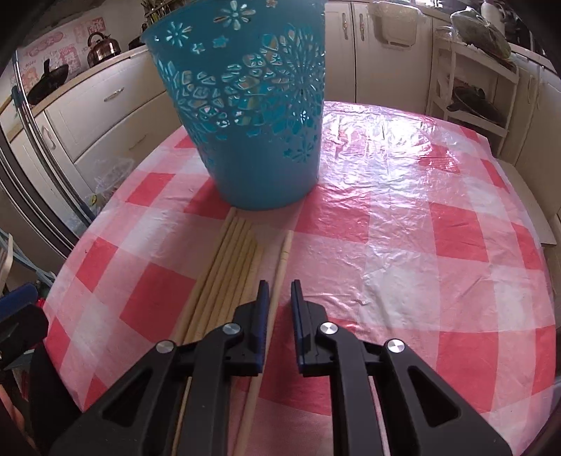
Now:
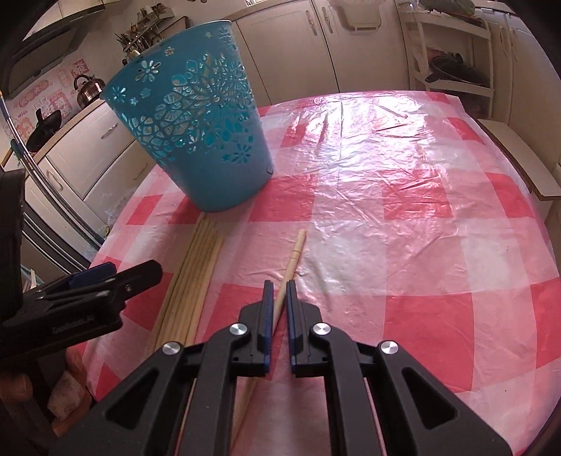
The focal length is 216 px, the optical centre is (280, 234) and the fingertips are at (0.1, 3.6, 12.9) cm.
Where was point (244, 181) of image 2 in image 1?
[294, 183]
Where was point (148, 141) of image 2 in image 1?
[195, 107]
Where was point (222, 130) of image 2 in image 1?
[295, 120]
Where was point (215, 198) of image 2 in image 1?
[256, 195]
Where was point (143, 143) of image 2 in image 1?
[184, 109]
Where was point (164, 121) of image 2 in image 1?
[230, 87]
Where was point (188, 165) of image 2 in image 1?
[239, 150]
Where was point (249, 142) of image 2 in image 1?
[313, 141]
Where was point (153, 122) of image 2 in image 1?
[216, 83]
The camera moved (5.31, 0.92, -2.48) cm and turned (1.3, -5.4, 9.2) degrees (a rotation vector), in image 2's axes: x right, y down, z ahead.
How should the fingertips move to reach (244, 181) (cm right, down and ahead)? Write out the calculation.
In image 1: (294, 183)
Lens distortion: small
Corrected for the turn = (294, 183) rotated by (-1.3, 5.4, -9.2) degrees = (306, 184)
Shift in x = 306 - 244 = 62 px
Pixels from centre = 306 - 280 = 26 px
Depth = (focal length × move right - pixels from centre × move ahead) / shift = (216 × 5.31 - 26 × (-2.48)) / 62 = (1146.96 - (-64.48)) / 62 = 1211.44 / 62 = 19.5 cm
Right of the camera ≈ -3.4 cm
Down from the camera ≈ -4.9 cm
Offset = (right, down, depth) - fingertips = (-3.4, -4.9, 19.5) - (0.1, 3.6, 12.9) = (-3.5, -8.5, 6.6) cm
If I closed now, would that point be between the fingertips? no
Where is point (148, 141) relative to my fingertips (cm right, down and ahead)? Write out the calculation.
In image 1: (195, 107)
Lens distortion: too large to triangulate
Depth ≈ 13.4 cm
Right of the camera ≈ -10.4 cm
Down from the camera ≈ -7.3 cm
Offset = (right, down, depth) - fingertips = (-10.4, -7.3, 13.4) - (0.1, 3.6, 12.9) = (-10.5, -10.9, 0.5) cm
If I closed now, would that point be between the fingertips? no
